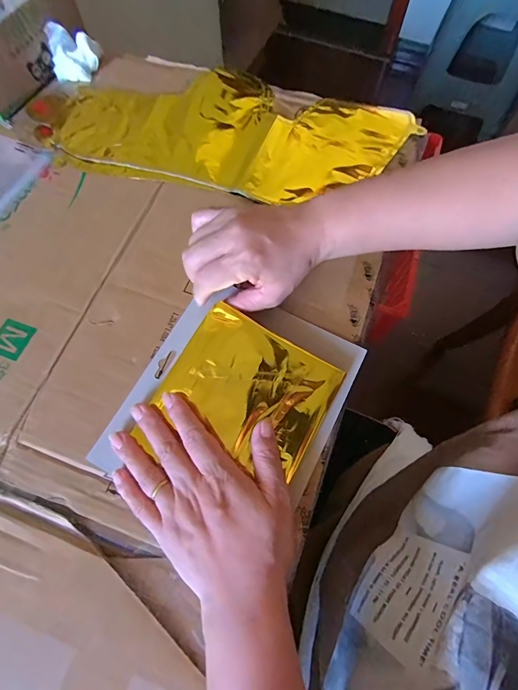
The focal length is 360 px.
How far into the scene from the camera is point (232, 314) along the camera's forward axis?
1.005 feet

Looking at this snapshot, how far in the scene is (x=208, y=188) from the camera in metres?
0.39

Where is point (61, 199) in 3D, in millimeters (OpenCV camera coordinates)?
(-213, -157, 387)

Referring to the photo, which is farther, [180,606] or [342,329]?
[342,329]

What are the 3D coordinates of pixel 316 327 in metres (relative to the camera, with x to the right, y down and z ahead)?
(0.052, -0.016, 0.331)

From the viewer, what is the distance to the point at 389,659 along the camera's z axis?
259mm

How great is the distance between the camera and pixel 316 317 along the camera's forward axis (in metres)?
0.34

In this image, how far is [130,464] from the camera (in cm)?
27.4

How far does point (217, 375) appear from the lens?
11.66 inches

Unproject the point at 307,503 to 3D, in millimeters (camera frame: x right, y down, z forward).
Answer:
(38, 124, 283)

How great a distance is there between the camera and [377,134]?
0.41 metres

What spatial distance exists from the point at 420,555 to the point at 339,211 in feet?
0.97

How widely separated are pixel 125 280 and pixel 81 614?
0.27 metres

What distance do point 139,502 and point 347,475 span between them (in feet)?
0.88

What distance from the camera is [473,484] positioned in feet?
0.96

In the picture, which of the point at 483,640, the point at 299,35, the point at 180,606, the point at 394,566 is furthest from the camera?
the point at 299,35

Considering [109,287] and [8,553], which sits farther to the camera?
[109,287]

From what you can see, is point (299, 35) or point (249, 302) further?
point (299, 35)

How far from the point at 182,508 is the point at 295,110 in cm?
45.9

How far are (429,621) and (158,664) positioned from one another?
189 millimetres

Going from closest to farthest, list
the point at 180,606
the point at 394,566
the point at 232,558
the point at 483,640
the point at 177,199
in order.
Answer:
the point at 483,640 → the point at 232,558 → the point at 180,606 → the point at 394,566 → the point at 177,199

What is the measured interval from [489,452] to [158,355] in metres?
0.28

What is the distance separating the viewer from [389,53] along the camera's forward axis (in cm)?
168.1
